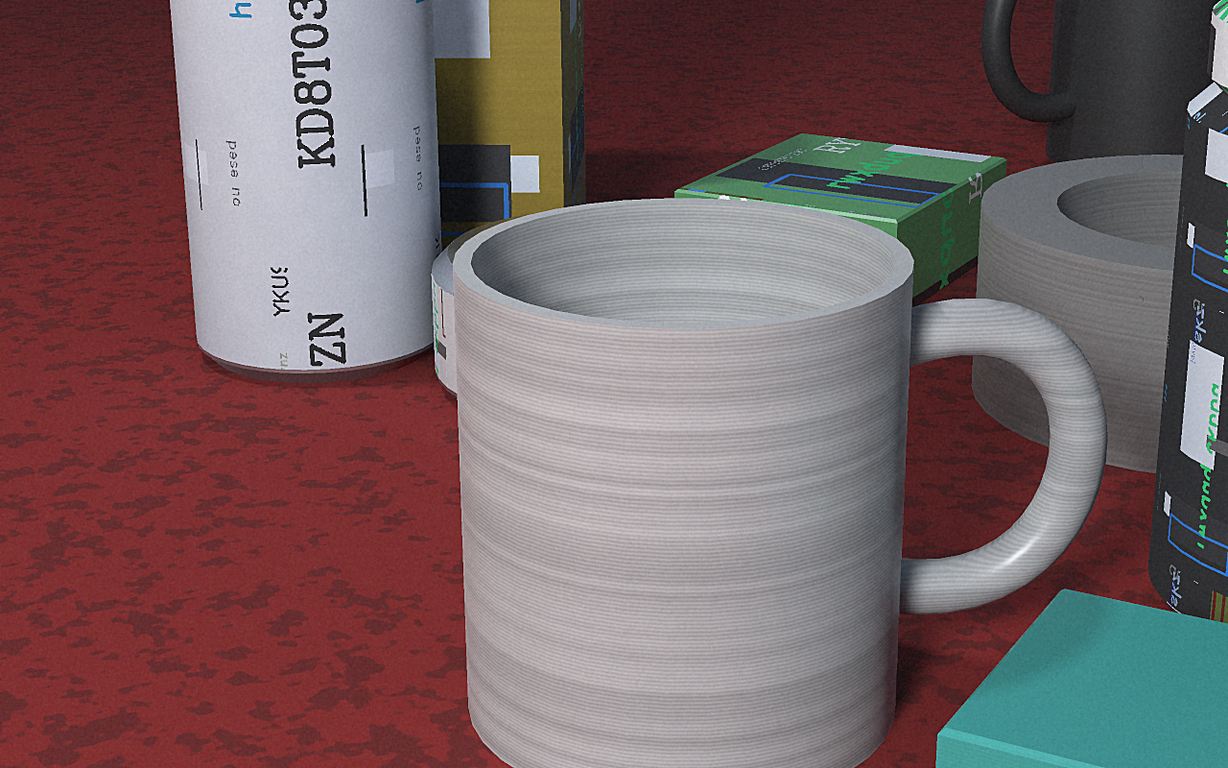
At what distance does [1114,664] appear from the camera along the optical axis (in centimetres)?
32.0

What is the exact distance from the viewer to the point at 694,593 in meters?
0.330

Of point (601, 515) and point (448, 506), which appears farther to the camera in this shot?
point (448, 506)

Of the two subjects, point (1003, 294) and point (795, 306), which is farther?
point (1003, 294)

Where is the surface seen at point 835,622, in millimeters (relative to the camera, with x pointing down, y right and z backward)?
(39, 36, -342)

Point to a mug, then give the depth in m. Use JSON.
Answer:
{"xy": [717, 480], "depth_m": 0.324}

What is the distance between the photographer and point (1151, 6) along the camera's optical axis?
71.2cm

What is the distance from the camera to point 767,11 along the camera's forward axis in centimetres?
105.6

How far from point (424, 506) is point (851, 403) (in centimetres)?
15.6

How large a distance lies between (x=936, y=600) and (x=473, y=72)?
263 millimetres

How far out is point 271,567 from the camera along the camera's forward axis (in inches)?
17.06

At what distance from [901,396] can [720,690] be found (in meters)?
0.056

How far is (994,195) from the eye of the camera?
523 mm

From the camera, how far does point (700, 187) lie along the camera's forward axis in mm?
607

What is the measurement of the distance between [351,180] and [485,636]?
0.195 meters

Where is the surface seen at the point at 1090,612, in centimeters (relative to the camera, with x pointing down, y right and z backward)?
(3.7, 7.7, -33.7)

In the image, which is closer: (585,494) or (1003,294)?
(585,494)

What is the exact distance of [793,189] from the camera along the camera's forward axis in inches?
23.77
